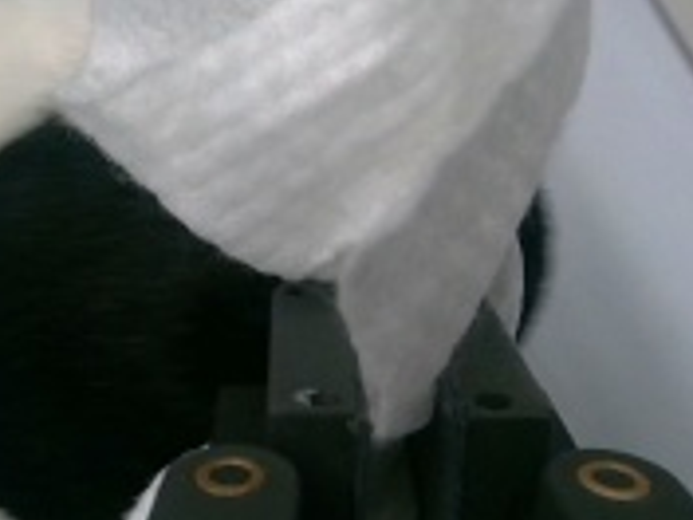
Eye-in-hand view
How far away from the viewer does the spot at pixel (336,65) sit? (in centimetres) 8.2
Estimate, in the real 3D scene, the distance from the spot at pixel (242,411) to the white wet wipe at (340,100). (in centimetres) 3.3
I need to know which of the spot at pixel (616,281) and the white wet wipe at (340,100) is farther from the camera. spot at pixel (616,281)
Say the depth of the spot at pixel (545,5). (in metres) 0.082
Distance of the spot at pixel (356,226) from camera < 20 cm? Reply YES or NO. YES.
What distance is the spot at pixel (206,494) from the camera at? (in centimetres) 6.8
